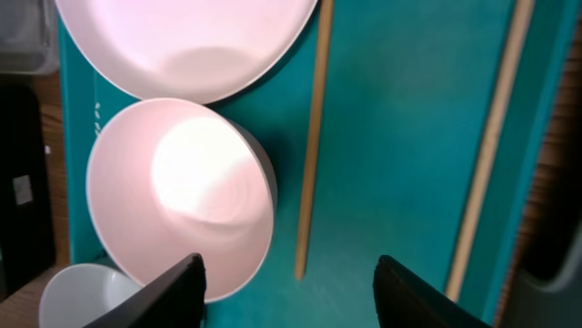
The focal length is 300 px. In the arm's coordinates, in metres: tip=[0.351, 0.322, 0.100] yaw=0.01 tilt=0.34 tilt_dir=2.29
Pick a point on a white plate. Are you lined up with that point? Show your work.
White plate: at (186, 49)
Going straight down, the gripper lands at: (324, 189)
Offset right in the picture ≈ -0.095 m
Offset up in the picture ≈ 0.091 m
Picture right, in the arm's axes = (cos(yaw), sin(yaw)) = (cos(0.01), sin(0.01)) = (1.000, 0.010)
Picture up, in the arm's axes = (-sin(yaw), cos(yaw)) = (-0.010, 1.000)
Move = offset right * picture right + offset up * picture up = -0.095 * (1.000, 0.010) + 0.091 * (-0.010, 1.000) = (-0.096, 0.090) m
Target = tip + move = (0.351, 0.322) + (-0.096, 0.090) = (0.255, 0.412) m
Distance to move = sqrt((-0.096)^2 + 0.090^2) = 0.132 m
Lined up (within 0.02 m)? 0.132 >= 0.02, so no
